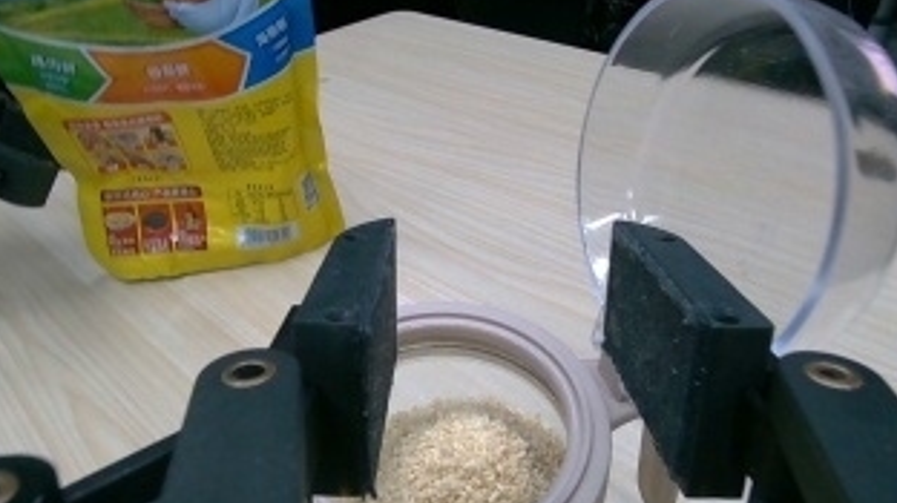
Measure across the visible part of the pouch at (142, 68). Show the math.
Actual span ~ 13.8 cm
Opposite edges: (9, 87), (314, 44)
Apparent span = sqrt((314 - 9)**2 + (87 - 44)**2) = 308 px
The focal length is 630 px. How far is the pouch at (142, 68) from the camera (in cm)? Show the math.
Depth = focal length * actual span / apparent span = 630 * 13.8 / 308 = 28.2 cm
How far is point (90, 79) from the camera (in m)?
0.277
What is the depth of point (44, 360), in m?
0.292
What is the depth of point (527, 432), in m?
0.167
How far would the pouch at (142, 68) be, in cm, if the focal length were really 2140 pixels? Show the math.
Depth = focal length * actual span / apparent span = 2140 * 13.8 / 308 = 95.9 cm
